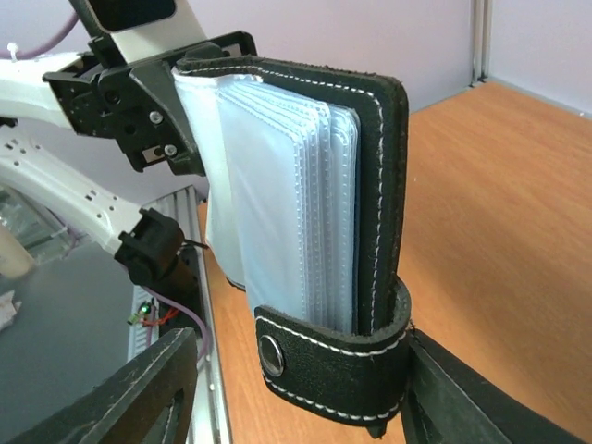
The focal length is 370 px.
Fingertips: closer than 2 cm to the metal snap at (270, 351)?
yep
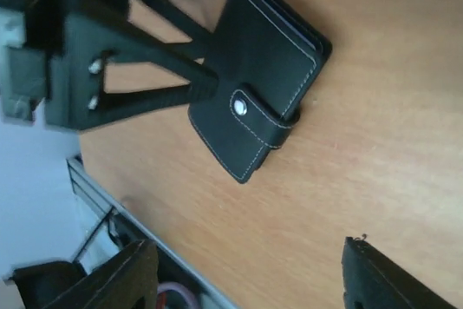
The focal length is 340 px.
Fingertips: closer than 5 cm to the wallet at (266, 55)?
nope
